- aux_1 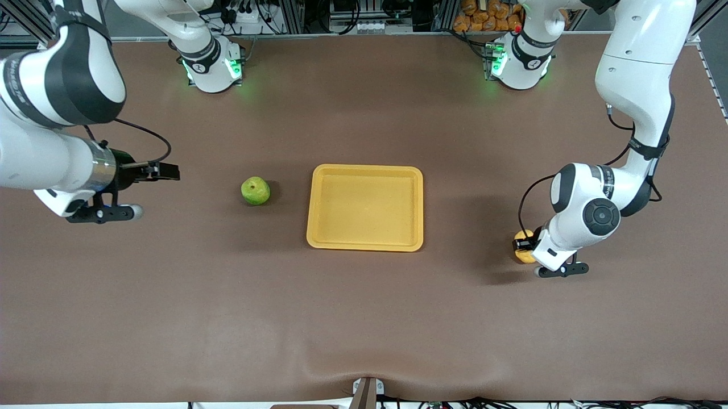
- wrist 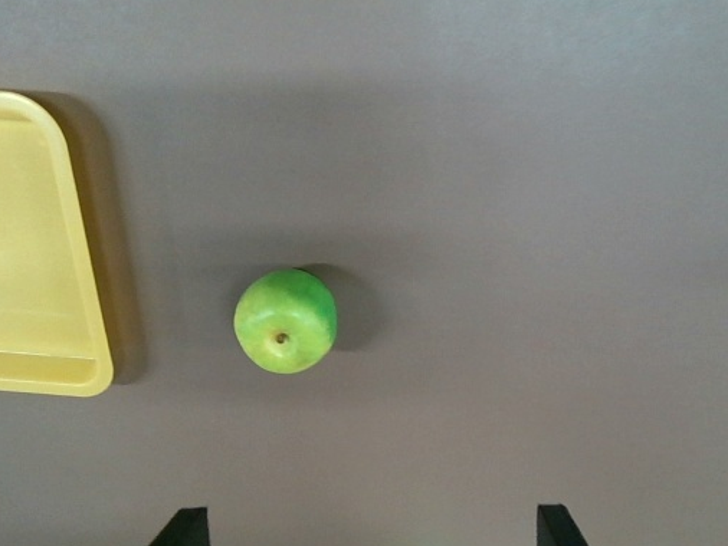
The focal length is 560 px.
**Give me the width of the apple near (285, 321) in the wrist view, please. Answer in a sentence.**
My estimate is 7.9 cm.

